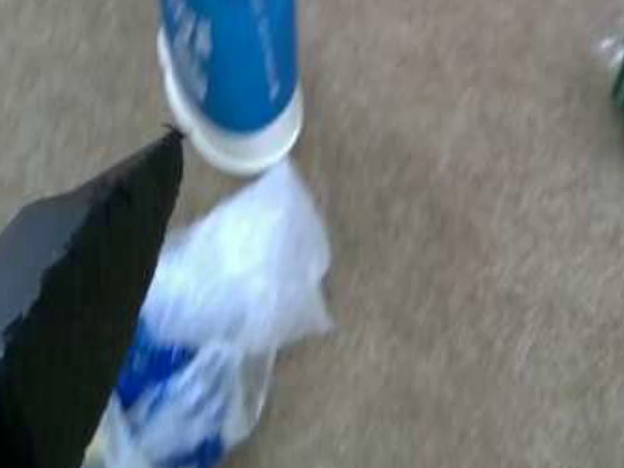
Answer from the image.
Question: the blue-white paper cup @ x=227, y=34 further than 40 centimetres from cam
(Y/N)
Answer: N

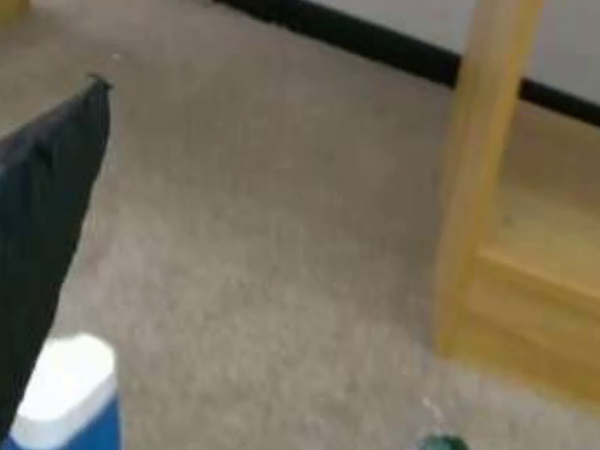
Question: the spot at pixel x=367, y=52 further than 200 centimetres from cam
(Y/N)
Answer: N

